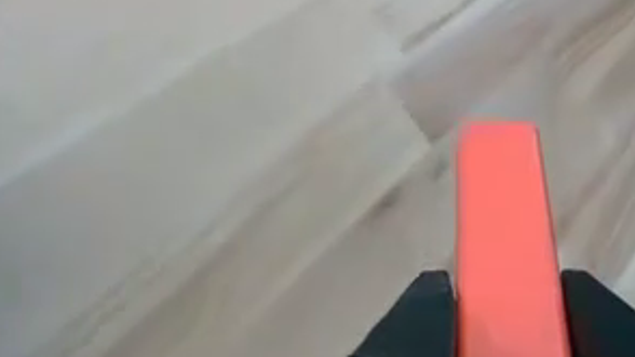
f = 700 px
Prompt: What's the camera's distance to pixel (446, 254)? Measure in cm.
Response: 32.8

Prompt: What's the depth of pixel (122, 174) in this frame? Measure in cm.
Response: 27.1

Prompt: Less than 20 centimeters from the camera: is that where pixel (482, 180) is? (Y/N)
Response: Y

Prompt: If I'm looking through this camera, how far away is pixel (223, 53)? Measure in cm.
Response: 30.4

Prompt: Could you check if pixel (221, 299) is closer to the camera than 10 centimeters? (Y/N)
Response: N

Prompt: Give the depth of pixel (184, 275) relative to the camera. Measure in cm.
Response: 27.0

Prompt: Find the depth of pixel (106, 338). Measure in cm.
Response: 25.2

